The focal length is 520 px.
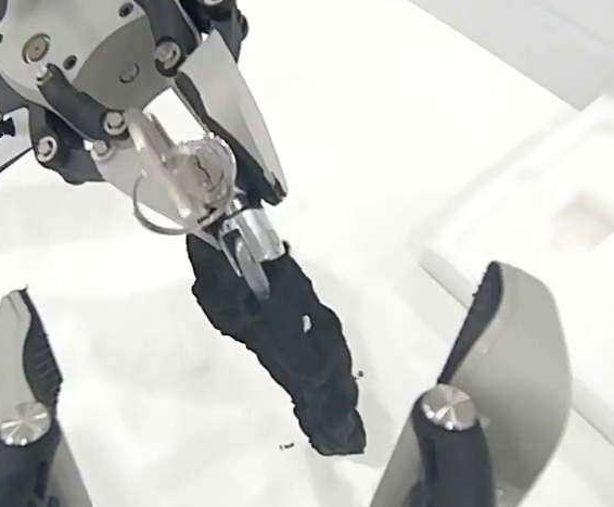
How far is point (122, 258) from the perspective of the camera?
52.6cm

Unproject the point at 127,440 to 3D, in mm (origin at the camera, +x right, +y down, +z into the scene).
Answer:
(-162, 167, 439)

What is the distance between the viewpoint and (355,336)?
451mm

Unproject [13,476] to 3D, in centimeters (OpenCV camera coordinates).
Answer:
(-4.4, 3.3, 7.0)

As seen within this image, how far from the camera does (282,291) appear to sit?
170 mm

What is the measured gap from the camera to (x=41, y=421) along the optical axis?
0.263ft

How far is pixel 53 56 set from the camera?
0.176 meters

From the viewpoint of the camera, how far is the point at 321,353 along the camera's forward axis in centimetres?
18.6

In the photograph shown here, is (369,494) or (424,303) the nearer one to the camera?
(369,494)

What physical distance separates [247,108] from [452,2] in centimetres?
145.4

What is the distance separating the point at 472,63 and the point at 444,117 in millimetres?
73

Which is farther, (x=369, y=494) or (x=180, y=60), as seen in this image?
(x=369, y=494)

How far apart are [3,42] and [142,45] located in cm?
5.5

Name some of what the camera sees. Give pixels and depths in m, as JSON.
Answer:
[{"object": "key", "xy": [163, 163], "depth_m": 0.154}]

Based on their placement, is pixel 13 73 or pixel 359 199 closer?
pixel 13 73

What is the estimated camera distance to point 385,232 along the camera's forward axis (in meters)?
0.489

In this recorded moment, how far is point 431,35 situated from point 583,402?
1.316 feet

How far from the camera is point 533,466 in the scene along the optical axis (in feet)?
0.273
